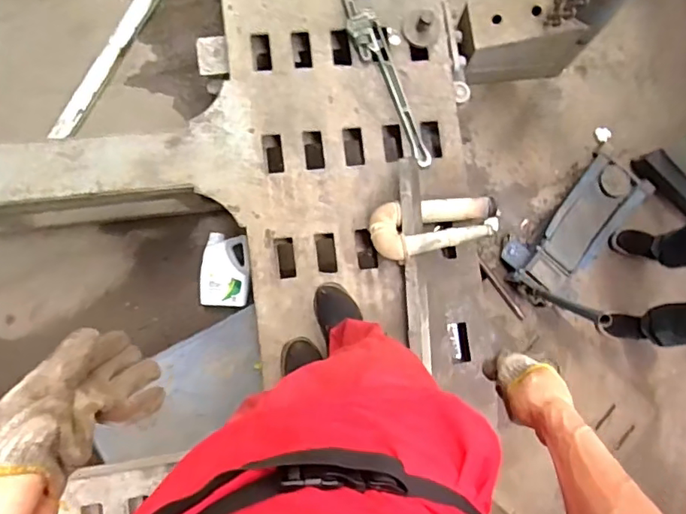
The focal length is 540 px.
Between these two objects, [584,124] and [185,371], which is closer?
[185,371]

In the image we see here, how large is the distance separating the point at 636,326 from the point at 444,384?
981 mm

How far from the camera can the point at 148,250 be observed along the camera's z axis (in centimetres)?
192.7

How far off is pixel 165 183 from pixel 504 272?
1.212 metres

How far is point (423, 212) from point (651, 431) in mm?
1423

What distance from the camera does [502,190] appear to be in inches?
78.63

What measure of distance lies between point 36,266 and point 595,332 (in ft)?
6.634

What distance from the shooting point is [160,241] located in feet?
6.334

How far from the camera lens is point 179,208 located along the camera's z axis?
1852mm

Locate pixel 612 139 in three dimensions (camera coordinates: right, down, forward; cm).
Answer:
(109.6, -47.7, 206.7)

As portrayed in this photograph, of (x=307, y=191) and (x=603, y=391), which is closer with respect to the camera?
(x=307, y=191)

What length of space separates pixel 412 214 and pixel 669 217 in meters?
1.129

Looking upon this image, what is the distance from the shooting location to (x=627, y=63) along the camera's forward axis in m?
1.983

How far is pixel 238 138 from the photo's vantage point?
146.2 centimetres

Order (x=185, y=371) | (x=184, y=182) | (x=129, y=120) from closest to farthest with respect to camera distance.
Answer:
(x=184, y=182) < (x=185, y=371) < (x=129, y=120)

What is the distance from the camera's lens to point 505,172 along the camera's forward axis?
2.013 m

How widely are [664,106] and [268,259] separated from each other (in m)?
1.658

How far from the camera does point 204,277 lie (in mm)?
1915

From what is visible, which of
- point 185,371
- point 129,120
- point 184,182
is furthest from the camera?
point 129,120

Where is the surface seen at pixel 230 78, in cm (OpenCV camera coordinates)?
(-29.7, -48.2, 149.8)

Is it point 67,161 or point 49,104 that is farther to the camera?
point 49,104

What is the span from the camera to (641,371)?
1.987m

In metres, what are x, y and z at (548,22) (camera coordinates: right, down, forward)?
(0.588, -0.671, 1.479)
